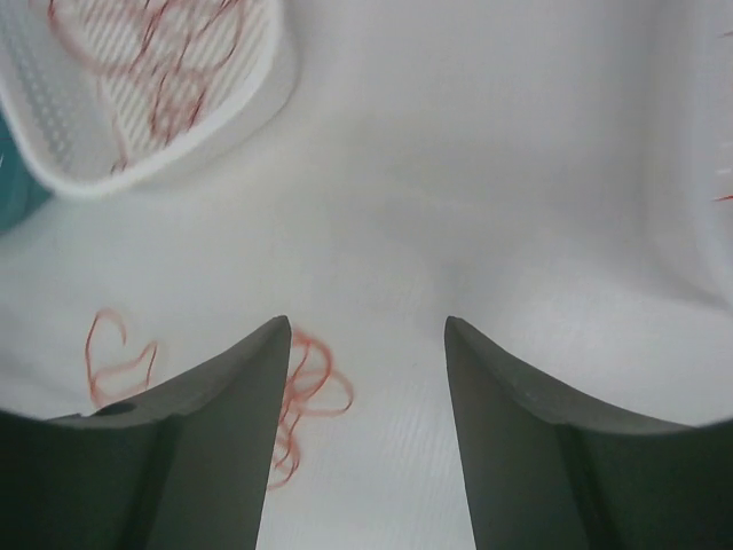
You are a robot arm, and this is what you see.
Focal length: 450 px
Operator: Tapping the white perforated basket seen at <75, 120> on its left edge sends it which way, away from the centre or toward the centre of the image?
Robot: Toward the centre
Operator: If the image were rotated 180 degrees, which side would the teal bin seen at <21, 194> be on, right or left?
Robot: Right
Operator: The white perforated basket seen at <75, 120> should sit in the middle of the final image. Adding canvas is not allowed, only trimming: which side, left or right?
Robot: Right
